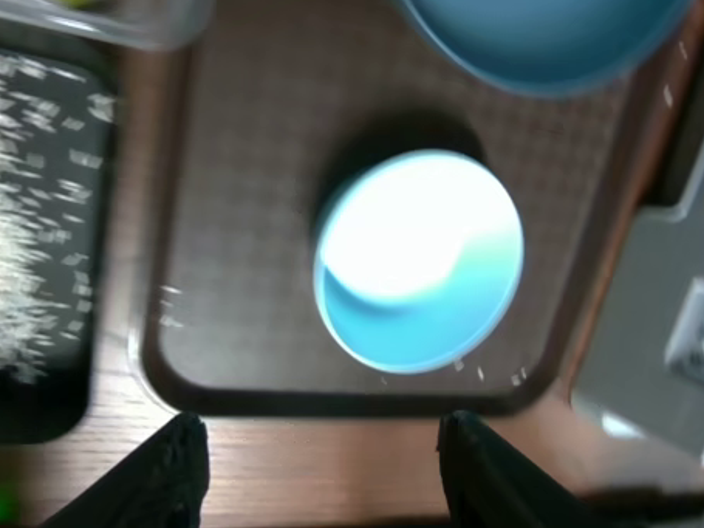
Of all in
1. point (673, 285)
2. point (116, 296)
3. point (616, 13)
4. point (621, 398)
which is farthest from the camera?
point (621, 398)

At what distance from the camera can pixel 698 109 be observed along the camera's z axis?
34.8 cm

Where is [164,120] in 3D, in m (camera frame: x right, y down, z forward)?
(-0.093, -0.071, 0.242)

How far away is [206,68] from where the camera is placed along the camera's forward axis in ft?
0.795

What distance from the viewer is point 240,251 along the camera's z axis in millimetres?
277

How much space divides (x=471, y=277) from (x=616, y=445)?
26.5 cm

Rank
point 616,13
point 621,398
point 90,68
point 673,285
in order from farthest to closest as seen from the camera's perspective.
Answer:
point 621,398 → point 673,285 → point 616,13 → point 90,68

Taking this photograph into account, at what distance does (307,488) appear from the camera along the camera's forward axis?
34.7 cm

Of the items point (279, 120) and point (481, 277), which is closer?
point (279, 120)

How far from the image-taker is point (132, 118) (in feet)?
0.776

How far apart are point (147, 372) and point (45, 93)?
15.1 centimetres

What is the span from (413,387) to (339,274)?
0.349 ft

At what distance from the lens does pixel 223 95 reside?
24.9cm

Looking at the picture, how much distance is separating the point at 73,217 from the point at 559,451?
405mm

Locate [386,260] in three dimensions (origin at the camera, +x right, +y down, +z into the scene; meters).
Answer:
(0.020, -0.002, 0.308)

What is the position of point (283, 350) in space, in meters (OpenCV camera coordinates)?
(-0.042, 0.053, 0.305)

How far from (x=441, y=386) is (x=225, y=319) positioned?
16.3cm

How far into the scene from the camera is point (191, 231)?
263mm

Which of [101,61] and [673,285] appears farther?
[673,285]

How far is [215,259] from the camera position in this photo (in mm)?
273

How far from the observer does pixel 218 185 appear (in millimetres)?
261

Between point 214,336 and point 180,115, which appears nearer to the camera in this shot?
point 180,115

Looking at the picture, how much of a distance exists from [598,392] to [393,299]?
0.623 ft
